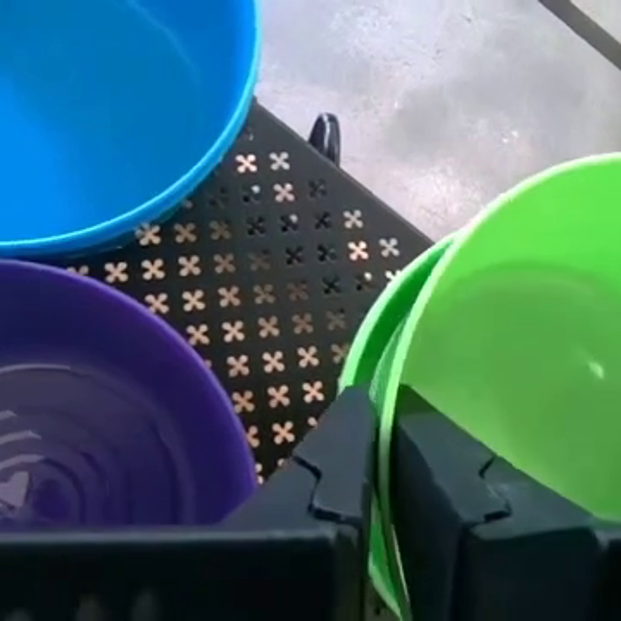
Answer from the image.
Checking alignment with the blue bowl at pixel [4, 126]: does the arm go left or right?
left
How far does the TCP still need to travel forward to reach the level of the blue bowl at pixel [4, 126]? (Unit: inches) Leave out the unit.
3.4
